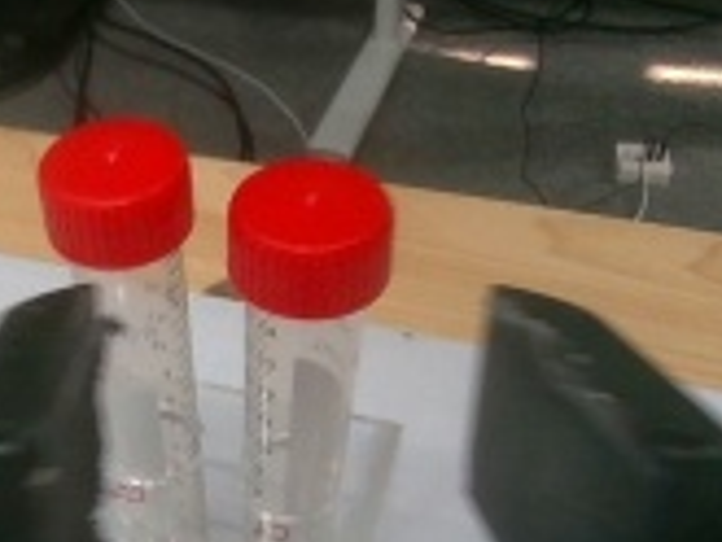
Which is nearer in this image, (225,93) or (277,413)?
(277,413)

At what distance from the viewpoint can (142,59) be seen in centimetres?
167.1

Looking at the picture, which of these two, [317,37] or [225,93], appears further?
[317,37]

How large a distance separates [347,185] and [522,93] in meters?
1.509

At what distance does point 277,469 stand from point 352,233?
0.147ft

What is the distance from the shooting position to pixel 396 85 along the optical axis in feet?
5.251

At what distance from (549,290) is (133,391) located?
214 millimetres

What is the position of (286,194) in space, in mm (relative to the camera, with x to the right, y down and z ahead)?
(-10, -10, 120)

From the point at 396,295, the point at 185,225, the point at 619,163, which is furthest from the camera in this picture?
the point at 619,163

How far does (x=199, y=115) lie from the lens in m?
1.537

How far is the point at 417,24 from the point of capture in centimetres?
175.2

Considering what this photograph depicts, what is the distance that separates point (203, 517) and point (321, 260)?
0.189 ft

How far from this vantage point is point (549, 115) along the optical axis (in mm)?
1544

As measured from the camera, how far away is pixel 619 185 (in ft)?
4.628

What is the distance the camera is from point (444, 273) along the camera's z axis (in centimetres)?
33.5

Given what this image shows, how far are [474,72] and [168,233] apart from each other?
1560mm

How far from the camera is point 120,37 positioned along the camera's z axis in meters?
1.723

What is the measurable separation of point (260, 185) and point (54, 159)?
0.093 feet

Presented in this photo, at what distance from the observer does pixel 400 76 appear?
162.5cm

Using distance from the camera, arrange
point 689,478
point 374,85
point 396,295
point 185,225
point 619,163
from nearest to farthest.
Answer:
point 689,478 → point 185,225 → point 396,295 → point 619,163 → point 374,85

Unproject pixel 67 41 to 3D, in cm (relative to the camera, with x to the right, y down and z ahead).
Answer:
(-53.7, -42.3, 169.6)

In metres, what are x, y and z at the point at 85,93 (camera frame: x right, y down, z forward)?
(-0.468, -0.302, 1.574)

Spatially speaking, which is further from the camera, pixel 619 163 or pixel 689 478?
pixel 619 163
